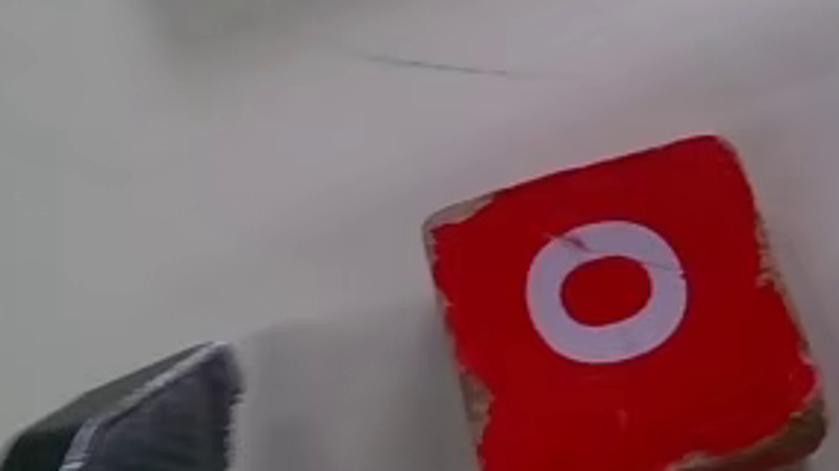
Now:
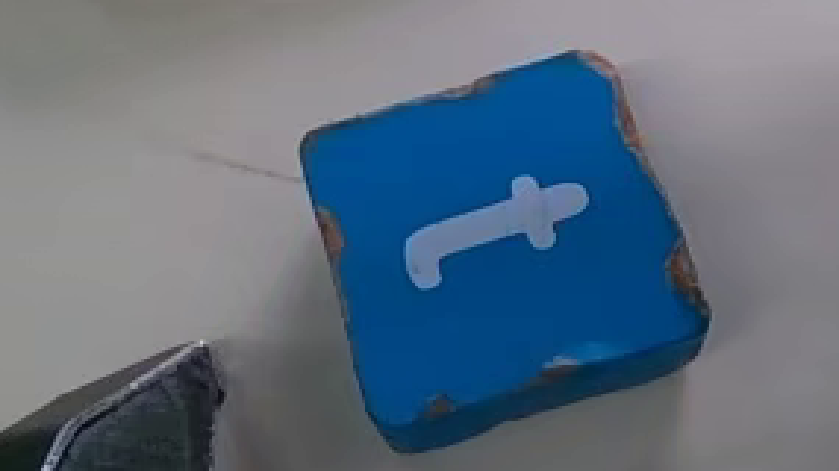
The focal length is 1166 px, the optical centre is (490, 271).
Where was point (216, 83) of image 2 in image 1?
[386, 21]
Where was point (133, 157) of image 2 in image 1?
[317, 98]
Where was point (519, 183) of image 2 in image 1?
moved
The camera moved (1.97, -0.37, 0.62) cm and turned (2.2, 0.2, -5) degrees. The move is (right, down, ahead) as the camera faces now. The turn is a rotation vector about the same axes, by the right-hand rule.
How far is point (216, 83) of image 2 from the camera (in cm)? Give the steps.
In image 1: (386, 21)
Lens distortion: small
With the camera's turn undone = (386, 21) rotated by (-2.2, -0.2, 5) degrees = (403, 59)
Disparity in x = 403 − 216 = 187 px
Pixels from centre = 403 − 490 = -87 px
Depth = (focal length × move right − pixels from centre × move ahead) / disparity = (1166 × 1.97 − (-87) × 0.62) / 187 = (2297.02 − (-53.94)) / 187 = 2350.96 / 187 = 12.6 cm
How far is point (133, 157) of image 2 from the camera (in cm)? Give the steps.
In image 1: (317, 98)
Lens distortion: small
With the camera's turn undone = (317, 98) rotated by (-2.2, -0.2, 5) degrees = (327, 129)
Disparity in x = 327 − 133 = 194 px
Pixels from centre = 327 − 490 = -163 px
Depth = (focal length × move right − pixels from centre × move ahead) / disparity = (1166 × 1.97 − (-163) × 0.62) / 194 = (2297.02 − (-101.06)) / 194 = 2398.08 / 194 = 12.4 cm
